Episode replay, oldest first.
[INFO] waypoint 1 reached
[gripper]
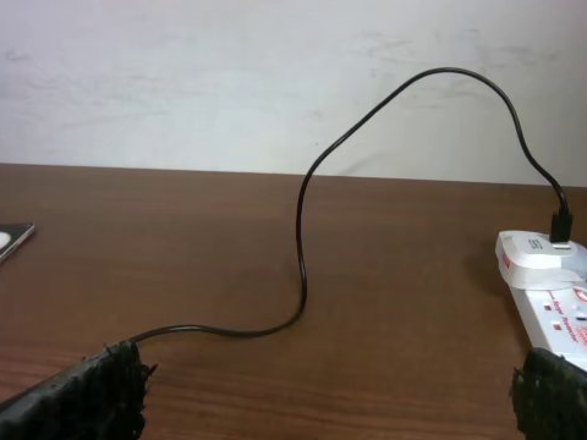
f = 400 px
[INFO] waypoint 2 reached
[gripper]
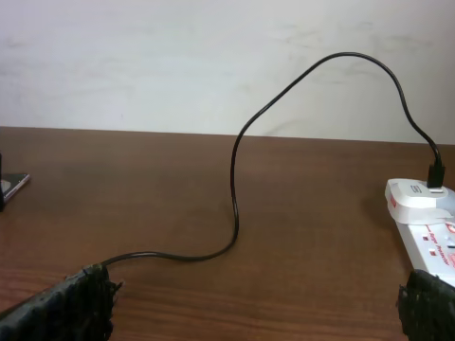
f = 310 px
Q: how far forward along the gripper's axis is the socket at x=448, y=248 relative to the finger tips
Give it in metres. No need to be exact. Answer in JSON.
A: {"answer_m": 0.17}
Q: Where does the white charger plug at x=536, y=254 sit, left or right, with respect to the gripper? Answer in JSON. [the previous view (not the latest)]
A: {"answer": "right"}
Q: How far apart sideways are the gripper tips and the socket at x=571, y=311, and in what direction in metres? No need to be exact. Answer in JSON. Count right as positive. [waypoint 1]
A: {"right_m": 0.19}
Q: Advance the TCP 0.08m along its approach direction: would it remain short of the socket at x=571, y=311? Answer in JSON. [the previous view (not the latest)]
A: {"answer": true}
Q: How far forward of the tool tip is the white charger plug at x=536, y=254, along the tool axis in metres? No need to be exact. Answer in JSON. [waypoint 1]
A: {"answer_m": 0.24}
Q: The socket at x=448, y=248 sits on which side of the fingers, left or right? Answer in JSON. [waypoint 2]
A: {"answer": "right"}
